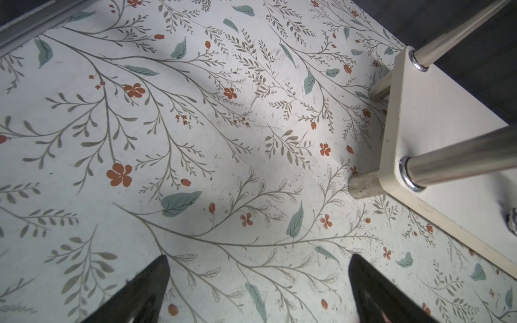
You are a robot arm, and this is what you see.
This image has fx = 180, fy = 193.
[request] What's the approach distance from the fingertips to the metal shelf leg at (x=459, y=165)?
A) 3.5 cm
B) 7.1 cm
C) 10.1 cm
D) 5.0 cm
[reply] D
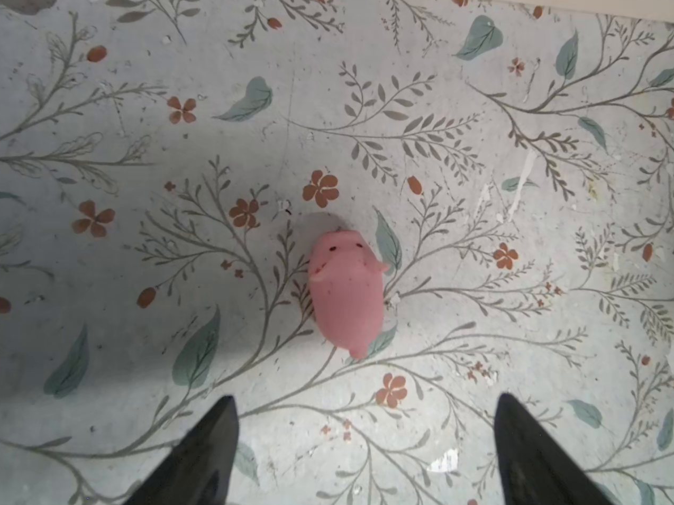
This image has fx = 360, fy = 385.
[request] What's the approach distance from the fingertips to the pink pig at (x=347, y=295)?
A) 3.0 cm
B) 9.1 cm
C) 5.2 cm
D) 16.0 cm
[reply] C
